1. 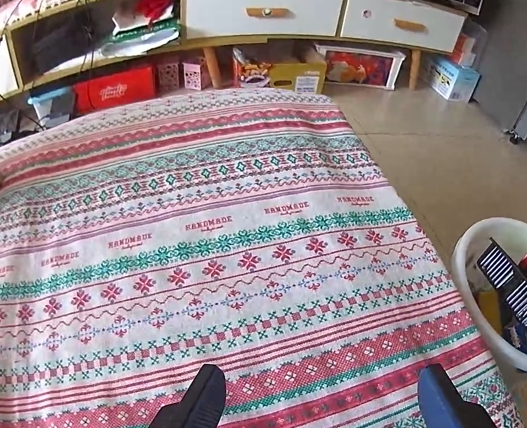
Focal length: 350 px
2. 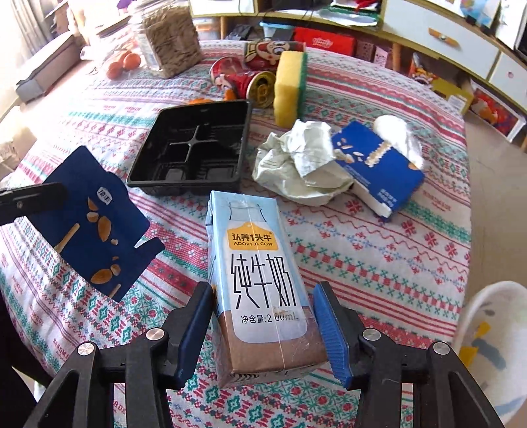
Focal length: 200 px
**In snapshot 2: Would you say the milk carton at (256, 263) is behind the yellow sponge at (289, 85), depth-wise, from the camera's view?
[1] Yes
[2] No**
[2] No

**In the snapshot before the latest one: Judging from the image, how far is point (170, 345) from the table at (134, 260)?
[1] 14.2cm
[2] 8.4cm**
[2] 8.4cm

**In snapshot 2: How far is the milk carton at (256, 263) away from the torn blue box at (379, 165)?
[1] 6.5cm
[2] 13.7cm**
[2] 13.7cm

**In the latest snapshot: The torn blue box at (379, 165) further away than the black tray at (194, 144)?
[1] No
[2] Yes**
[1] No

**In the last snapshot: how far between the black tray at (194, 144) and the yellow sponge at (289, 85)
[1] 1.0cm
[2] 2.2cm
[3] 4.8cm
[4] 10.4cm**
[4] 10.4cm

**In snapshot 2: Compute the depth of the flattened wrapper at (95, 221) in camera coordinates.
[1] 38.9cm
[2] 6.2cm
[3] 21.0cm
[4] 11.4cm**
[4] 11.4cm

